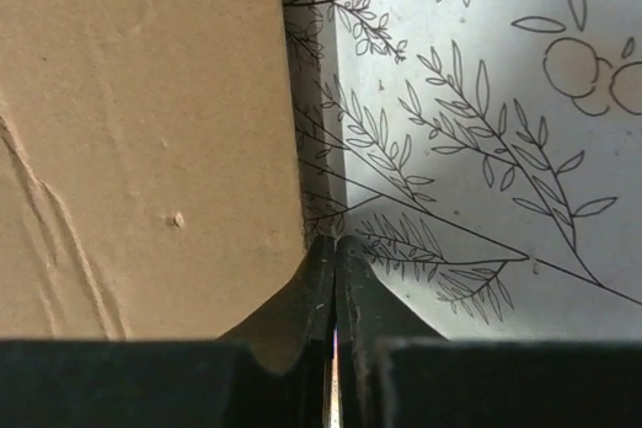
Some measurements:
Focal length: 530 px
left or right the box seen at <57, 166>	Left
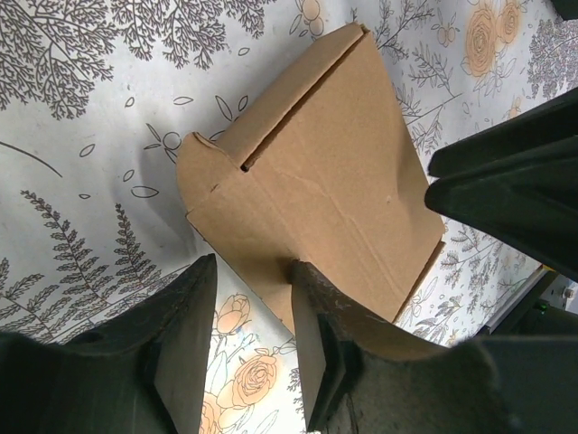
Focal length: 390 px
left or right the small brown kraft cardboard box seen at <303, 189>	Right
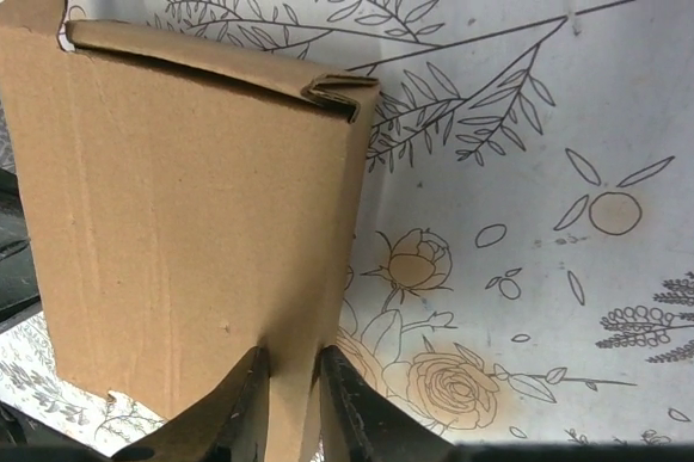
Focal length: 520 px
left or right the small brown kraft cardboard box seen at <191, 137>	Left
